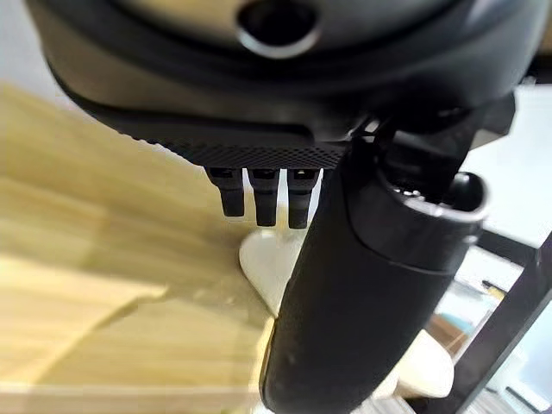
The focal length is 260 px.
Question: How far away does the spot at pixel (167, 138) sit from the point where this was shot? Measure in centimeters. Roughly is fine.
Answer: 6 cm.

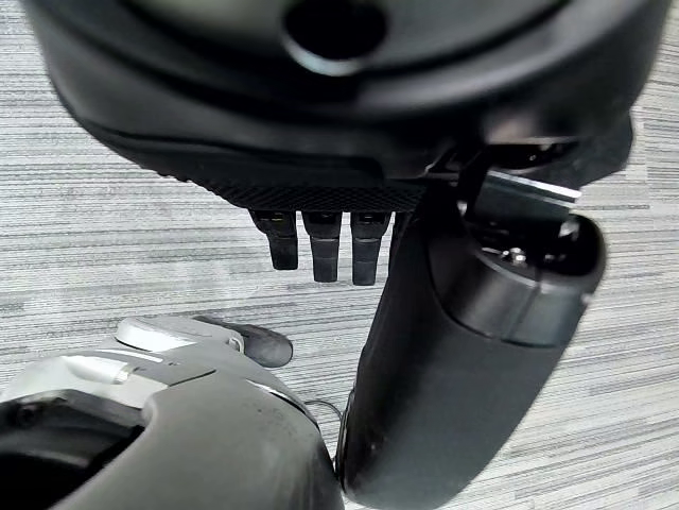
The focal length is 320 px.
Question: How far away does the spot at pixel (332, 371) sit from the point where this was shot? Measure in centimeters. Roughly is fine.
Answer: 58 cm.

